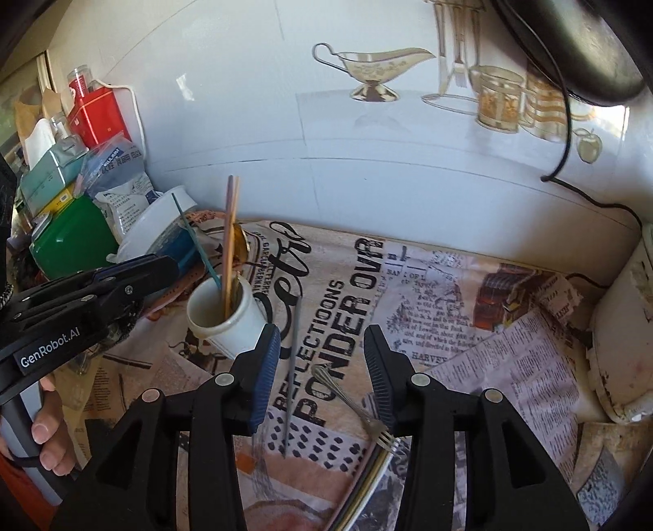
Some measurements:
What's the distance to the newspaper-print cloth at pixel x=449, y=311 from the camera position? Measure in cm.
Roughly 32.7cm from the viewpoint.
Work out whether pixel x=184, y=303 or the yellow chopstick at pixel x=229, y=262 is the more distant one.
pixel x=184, y=303
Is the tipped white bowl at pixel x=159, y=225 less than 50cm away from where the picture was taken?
Yes.
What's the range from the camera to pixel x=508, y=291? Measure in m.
Pixel x=508, y=291 sits about 0.325m away.
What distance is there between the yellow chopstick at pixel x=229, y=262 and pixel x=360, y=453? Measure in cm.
Best guess: 27.4cm.
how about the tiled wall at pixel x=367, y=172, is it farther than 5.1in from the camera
Yes.
